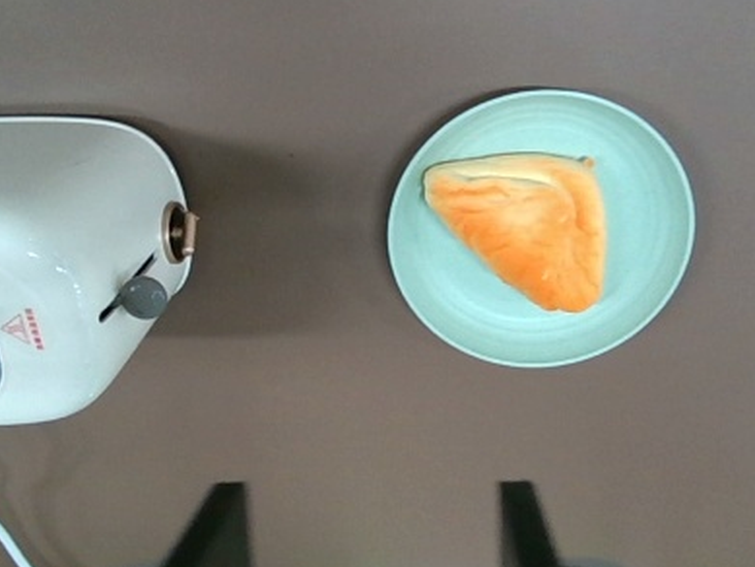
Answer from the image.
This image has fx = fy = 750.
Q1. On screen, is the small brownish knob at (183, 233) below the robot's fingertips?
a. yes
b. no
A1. b

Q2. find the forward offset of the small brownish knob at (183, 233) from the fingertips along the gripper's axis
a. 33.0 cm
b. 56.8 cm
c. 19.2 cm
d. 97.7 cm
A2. a

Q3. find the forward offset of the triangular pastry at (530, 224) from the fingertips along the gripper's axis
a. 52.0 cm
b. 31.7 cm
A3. b

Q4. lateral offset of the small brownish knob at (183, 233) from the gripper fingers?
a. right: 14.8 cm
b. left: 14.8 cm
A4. b

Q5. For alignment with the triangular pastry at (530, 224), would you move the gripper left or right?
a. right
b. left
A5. a

